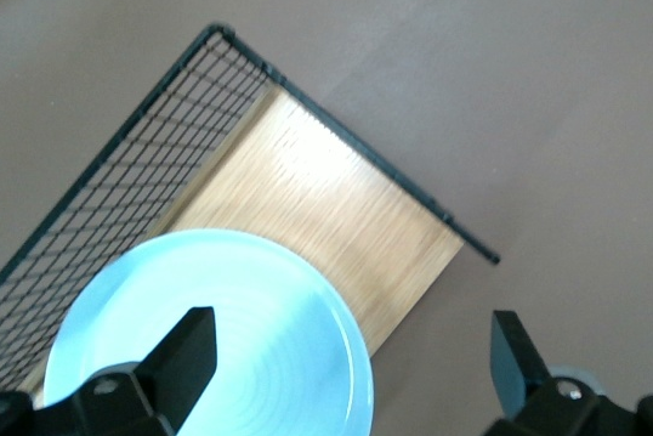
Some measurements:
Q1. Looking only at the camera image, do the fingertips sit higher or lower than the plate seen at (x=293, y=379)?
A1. In the camera image, the fingertips appear higher than the plate seen at (x=293, y=379).

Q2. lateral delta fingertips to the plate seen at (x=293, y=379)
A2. Looks like 5 centimeters left.

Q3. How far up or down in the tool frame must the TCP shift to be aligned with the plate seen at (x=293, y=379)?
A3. Go 9 centimeters down.

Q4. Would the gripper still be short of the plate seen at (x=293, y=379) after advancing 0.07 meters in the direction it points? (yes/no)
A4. yes

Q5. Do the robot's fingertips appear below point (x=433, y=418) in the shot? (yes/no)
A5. No.

